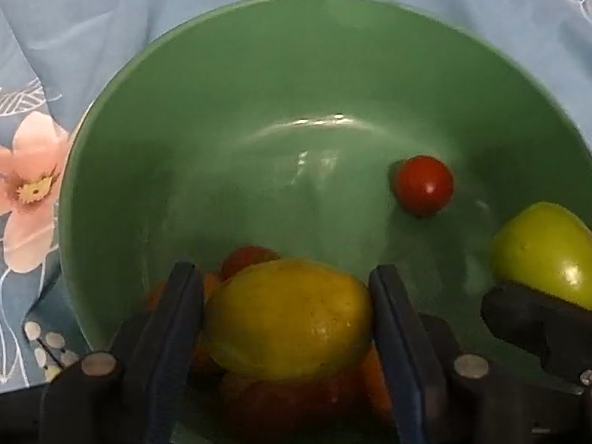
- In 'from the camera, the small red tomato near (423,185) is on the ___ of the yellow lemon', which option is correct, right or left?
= right
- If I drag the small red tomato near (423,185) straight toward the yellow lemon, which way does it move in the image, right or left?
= left
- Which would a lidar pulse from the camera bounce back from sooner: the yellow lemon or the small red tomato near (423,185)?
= the yellow lemon
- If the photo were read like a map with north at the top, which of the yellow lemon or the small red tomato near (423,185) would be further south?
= the yellow lemon
